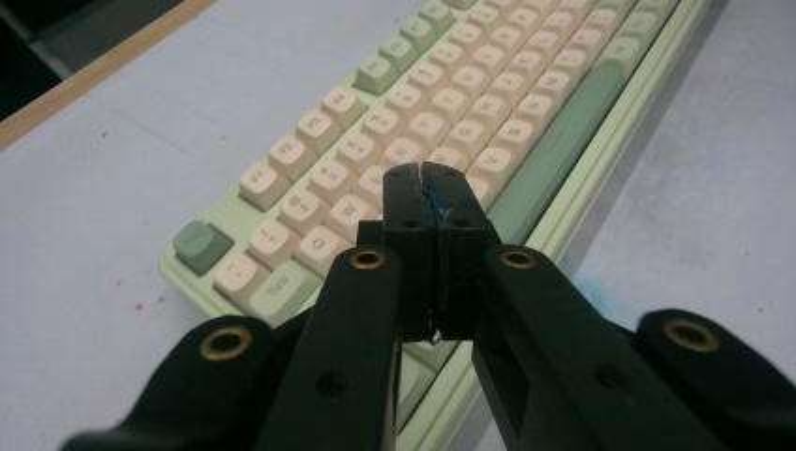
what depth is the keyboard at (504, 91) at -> The camera is 19.6 centimetres from the keyboard at (504, 91).
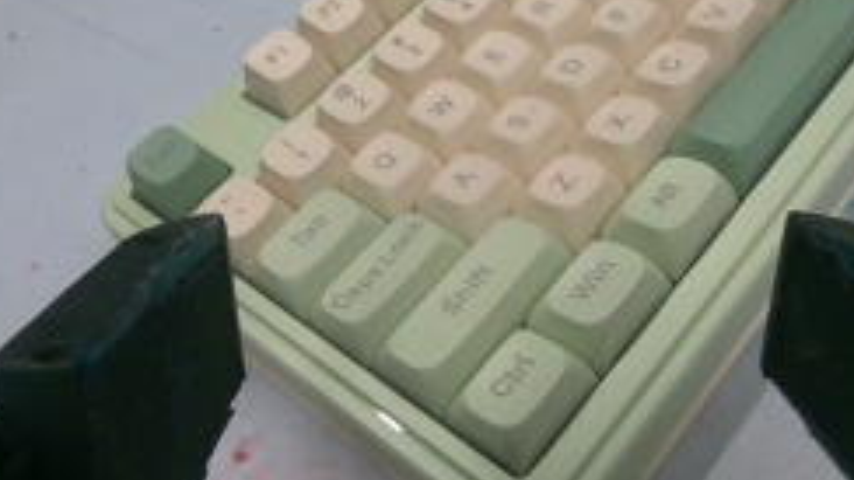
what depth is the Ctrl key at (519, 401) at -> The camera is 12.8 centimetres from the Ctrl key at (519, 401).
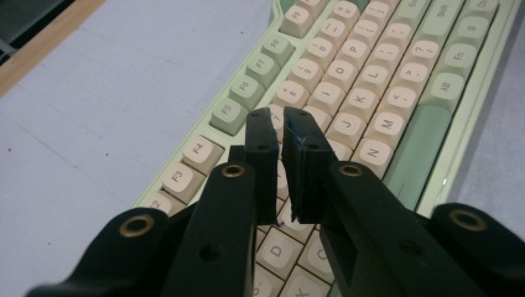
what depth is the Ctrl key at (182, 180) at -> The camera is 14.4 centimetres from the Ctrl key at (182, 180).
